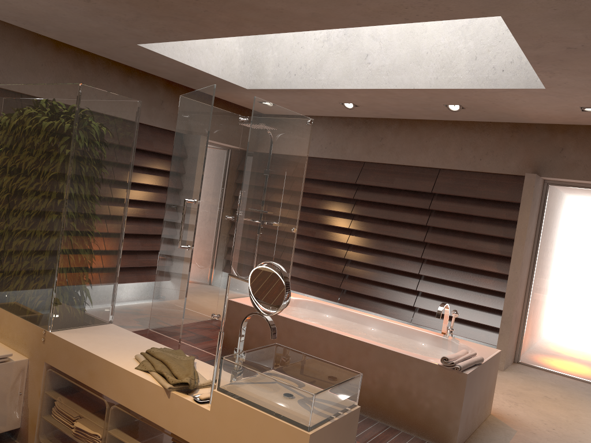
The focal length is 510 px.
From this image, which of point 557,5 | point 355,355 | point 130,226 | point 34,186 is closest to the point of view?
point 557,5

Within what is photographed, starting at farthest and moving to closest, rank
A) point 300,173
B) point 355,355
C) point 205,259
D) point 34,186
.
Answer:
1. point 205,259
2. point 300,173
3. point 355,355
4. point 34,186

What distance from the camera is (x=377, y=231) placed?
20.3ft

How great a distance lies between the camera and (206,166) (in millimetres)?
5105

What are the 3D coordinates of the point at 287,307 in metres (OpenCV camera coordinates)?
(-0.08, 0.79, 4.69)

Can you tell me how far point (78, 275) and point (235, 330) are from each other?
1.89 metres

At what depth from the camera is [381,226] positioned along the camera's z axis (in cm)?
620

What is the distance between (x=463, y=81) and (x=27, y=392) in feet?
12.3

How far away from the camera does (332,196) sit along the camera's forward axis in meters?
6.66

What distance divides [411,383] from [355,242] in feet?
10.2

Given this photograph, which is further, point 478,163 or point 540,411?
point 478,163

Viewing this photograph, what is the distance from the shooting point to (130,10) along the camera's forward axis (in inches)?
134

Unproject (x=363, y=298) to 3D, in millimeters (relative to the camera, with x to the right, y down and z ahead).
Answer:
(843, 950, 6307)

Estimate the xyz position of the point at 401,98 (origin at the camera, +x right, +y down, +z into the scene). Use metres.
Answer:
(1.01, -1.17, 4.87)

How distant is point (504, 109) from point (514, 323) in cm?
219

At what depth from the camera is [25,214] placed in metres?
2.64

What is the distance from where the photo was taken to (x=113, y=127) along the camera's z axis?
259 centimetres

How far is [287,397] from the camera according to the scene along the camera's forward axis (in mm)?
1684

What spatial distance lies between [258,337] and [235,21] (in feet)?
7.73

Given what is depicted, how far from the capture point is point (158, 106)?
19.2ft

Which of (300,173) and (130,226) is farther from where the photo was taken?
(130,226)

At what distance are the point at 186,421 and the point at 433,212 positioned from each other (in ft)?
14.8

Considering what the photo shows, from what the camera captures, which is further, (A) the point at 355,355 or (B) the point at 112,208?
(A) the point at 355,355
